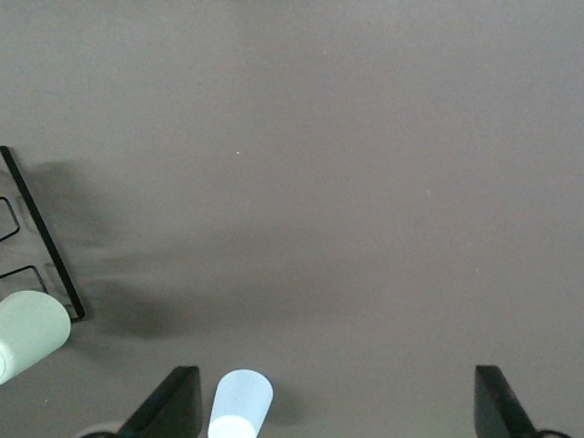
vertical gripper-frame offset to the blue cup? Answer in cm.

down: 21.6 centimeters

Distance from the jaw tips to the blue cup along the approach axis? Answer in cm.

37.2 centimeters

I need to center on the blue cup. Shift left or right?

left

